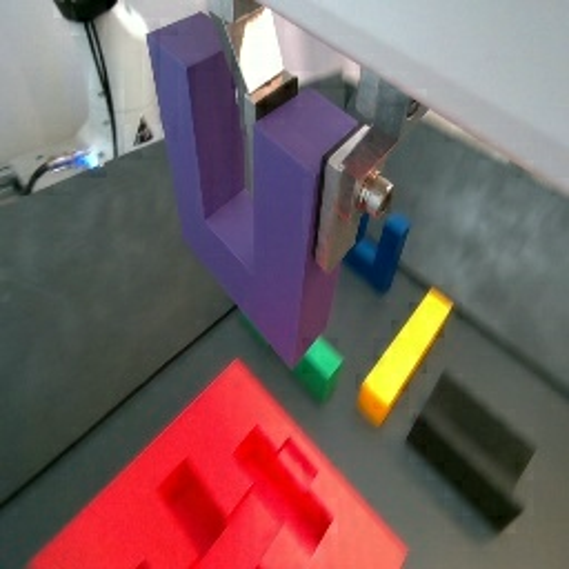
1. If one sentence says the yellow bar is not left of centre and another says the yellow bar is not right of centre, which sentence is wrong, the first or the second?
the second
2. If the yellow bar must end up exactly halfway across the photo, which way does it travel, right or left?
left
